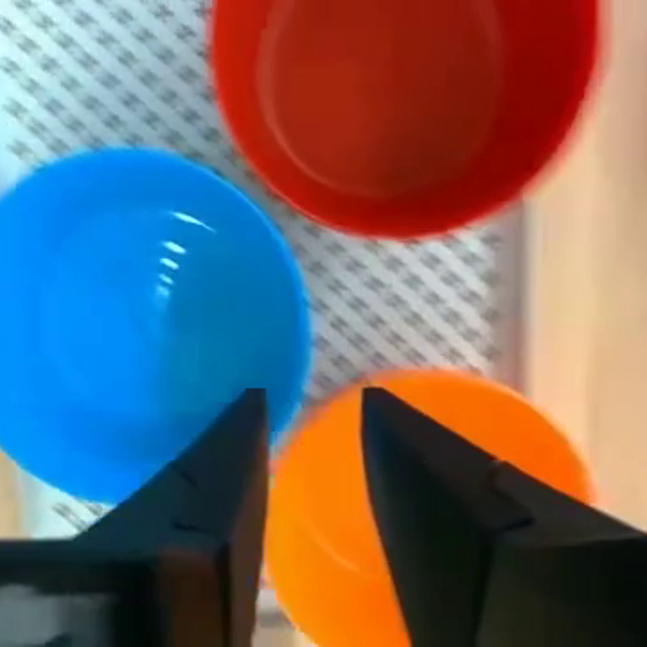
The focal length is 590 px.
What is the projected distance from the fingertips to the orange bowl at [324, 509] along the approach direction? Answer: About 11.3 centimeters along the axis.
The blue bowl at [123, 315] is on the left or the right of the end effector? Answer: Looks like left.
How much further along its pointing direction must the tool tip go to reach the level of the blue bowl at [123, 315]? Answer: Approximately 13.2 centimeters.
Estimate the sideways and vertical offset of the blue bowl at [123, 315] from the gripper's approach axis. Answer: The gripper should go 7.2 centimeters to the left and 2.7 centimeters down.
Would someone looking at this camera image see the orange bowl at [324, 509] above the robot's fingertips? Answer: No.
